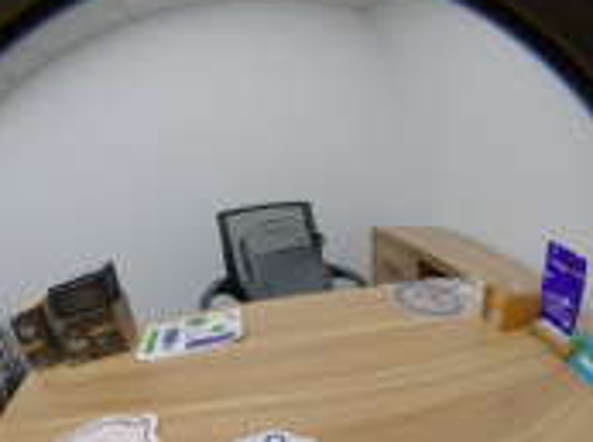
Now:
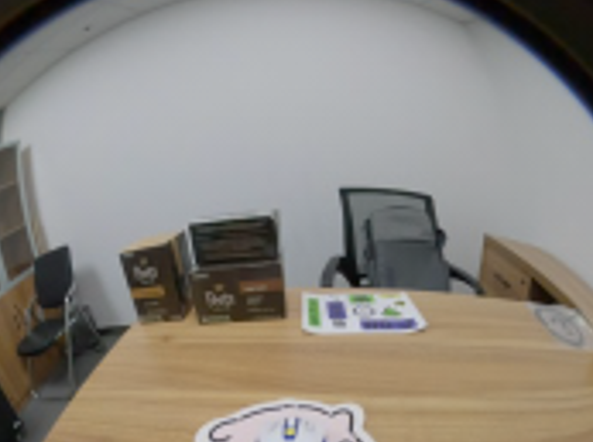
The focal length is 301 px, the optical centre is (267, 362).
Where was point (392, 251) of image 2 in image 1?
[268, 264]
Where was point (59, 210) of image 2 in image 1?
out of view
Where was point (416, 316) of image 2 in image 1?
[237, 328]
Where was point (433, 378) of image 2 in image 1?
[233, 382]
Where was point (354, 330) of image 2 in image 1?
[179, 351]
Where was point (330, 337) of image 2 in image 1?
[156, 361]
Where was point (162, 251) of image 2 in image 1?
[36, 312]
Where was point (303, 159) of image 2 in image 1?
[188, 189]
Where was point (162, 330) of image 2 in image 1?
[45, 376]
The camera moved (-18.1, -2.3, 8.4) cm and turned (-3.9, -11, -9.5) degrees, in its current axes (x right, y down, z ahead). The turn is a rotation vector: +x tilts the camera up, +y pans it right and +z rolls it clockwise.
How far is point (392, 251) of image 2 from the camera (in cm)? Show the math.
Match in image 1: (268, 264)
Lens distortion: too large to triangulate
Depth ≈ 98.8 cm
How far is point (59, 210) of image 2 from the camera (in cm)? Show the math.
Match in image 1: out of view, so can't triangulate
Depth ≈ 157.6 cm
